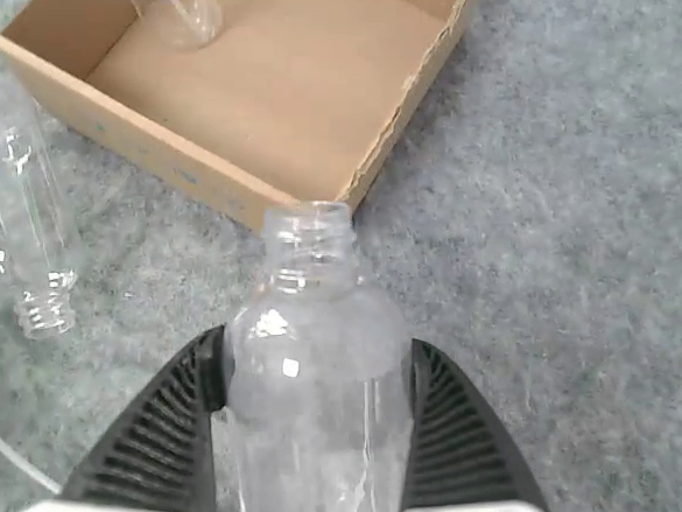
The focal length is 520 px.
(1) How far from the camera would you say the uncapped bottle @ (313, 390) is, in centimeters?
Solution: ~11.3 cm.
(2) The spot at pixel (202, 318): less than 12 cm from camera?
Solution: No.
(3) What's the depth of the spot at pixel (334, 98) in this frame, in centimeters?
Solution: ~27.2 cm.
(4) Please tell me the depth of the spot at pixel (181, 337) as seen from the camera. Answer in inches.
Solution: ~9.1 in.
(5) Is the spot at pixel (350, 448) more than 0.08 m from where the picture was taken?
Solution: Yes.
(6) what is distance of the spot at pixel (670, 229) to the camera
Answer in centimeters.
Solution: ~24.7 cm.
